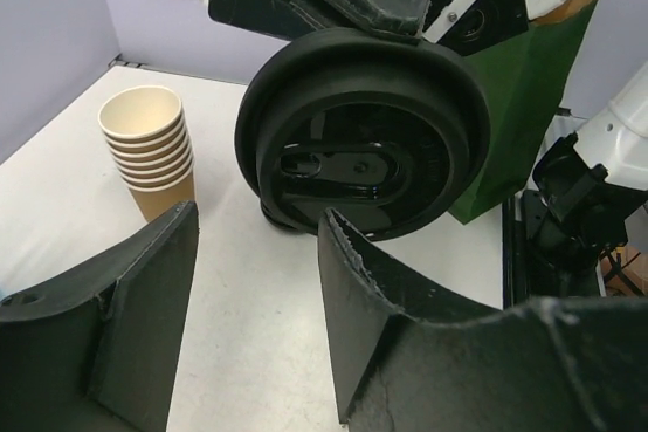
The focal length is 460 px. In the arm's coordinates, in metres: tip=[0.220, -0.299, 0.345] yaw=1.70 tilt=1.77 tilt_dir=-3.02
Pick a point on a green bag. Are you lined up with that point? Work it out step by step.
Green bag: pixel (519, 111)
Where the gripper would land, going straight down: below the image
Offset right in the image ≈ 0.239 m
Offset up in the image ≈ 0.279 m
Image right, in the arm's axes = (cos(yaw), sin(yaw)) = (cos(1.70), sin(1.70)) = (-0.129, 0.992)
Image up, in the arm's axes = (-sin(yaw), cos(yaw)) = (-0.992, -0.129)
Move = offset right * image right + offset up * image up = 0.239 * (-0.129, 0.992) + 0.279 * (-0.992, -0.129) = (-0.308, 0.201) m
New position = tip + move = (0.220, -0.299) + (-0.308, 0.201) = (-0.088, -0.098) m
Length of the move = sqrt((-0.308)^2 + 0.201^2) = 0.368 m
Lined up (within 0.02 m)? 0.368 >= 0.02, so no
